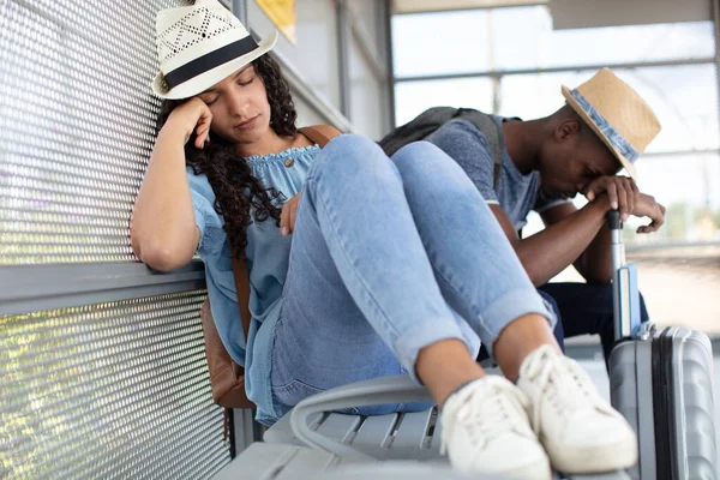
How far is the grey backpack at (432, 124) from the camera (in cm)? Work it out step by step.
Edge pixels: (378, 142), (499, 178)
Physical size: about 38.1 cm
Size in the image = sqrt((499 - 378)^2 + (178 - 142)^2) = 126 px
Focal length: about 740 px
Depth = focal length * physical size / size in the image = 740 * 38.1 / 126 = 223.8 cm
